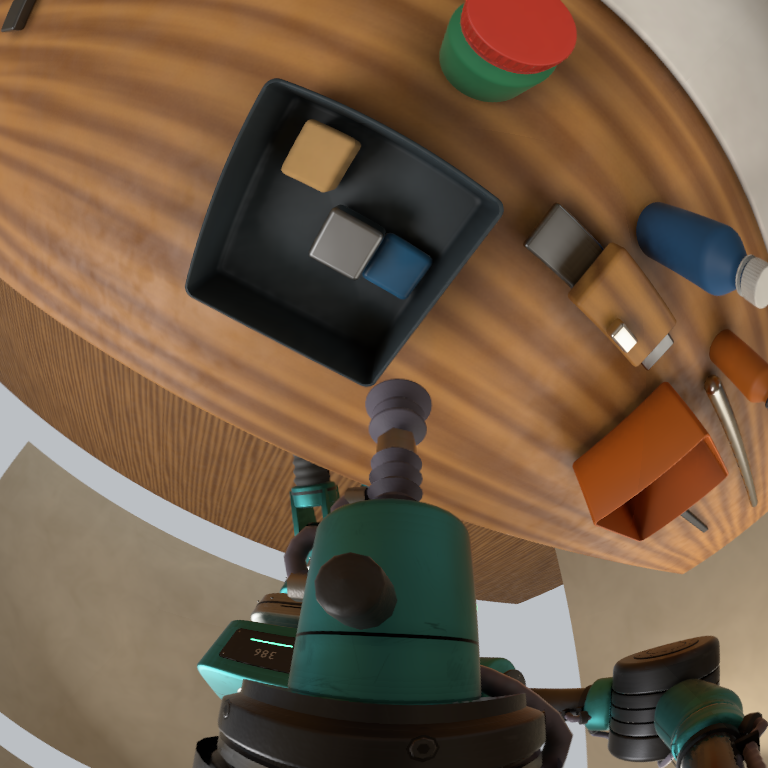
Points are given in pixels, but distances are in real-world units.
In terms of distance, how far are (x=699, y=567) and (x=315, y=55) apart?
228.7cm

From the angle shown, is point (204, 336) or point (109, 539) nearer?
point (204, 336)

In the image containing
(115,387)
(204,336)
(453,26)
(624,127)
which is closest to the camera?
(453,26)

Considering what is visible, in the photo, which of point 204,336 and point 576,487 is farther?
point 576,487

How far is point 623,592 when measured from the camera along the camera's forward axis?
4.444 ft

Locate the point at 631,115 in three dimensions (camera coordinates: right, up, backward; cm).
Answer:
(19.8, 21.4, -15.0)

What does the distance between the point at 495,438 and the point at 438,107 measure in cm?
32.7

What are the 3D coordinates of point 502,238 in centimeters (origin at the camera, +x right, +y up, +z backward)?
(9.2, 11.3, -23.2)

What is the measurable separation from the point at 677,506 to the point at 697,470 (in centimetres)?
5.7

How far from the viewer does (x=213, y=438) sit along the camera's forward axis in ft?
5.277

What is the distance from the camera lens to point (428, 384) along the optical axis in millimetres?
319

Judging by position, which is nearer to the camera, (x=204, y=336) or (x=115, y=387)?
(x=204, y=336)

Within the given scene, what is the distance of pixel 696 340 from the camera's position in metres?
0.260

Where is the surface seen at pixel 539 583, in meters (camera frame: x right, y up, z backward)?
(1.591, -2.042, -2.727)

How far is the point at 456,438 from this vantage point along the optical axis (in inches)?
14.20

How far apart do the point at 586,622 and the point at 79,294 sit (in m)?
2.583

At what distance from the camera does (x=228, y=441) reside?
1.611m

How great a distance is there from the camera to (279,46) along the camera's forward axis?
0.145 m

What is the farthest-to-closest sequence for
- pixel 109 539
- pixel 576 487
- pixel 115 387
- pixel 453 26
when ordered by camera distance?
1. pixel 109 539
2. pixel 115 387
3. pixel 576 487
4. pixel 453 26

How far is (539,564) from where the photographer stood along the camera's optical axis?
94.61 inches

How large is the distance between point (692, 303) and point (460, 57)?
1.057 ft

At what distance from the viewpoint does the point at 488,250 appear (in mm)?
239

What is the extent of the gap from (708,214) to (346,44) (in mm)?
349
